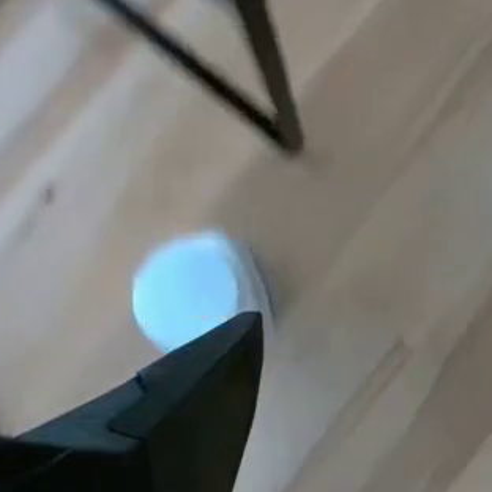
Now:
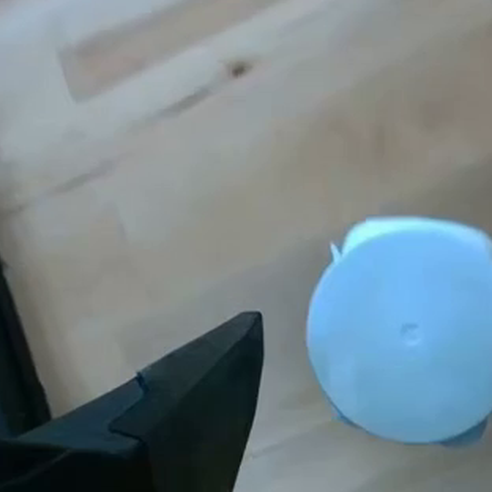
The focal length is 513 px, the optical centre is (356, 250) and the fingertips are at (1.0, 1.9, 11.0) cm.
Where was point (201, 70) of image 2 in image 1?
[26, 203]
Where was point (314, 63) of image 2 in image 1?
[103, 164]
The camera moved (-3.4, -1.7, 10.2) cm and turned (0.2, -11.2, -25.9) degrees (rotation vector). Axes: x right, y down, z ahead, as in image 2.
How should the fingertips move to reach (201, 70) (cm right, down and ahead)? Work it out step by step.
Match in image 1: (26, 203)
Lens distortion: small
With the camera's turn undone = (26, 203) rotated by (-0.2, 11.2, 25.9) degrees = (197, 103)
Parallax in y = 103 - 70 = 33 px
Pixels from centre = 103 - 250 = -147 px
Depth = (focal length * move down - pixels from centre * move ahead) / parallax = (513 * (-1.7) - (-147) * 10.2) / 33 = (-872.1 - (-1499.4)) / 33 = 627.3 / 33 = 19.0 cm
Right of the camera = (x - centre x) * depth / focal length = (201 - 356) * 19.0 / 513 = -5.7 cm
Down from the camera = (y - centre y) * depth / focal length = (70 - 250) * 19.0 / 513 = -6.7 cm
From the fingertips = (right, down, depth) - fingertips = (-5.7, -6.7, 19.0) - (1.0, 1.9, 11.0) = (-6.7, -8.6, 8.0) cm
Would the fingertips close on that exact spot? no
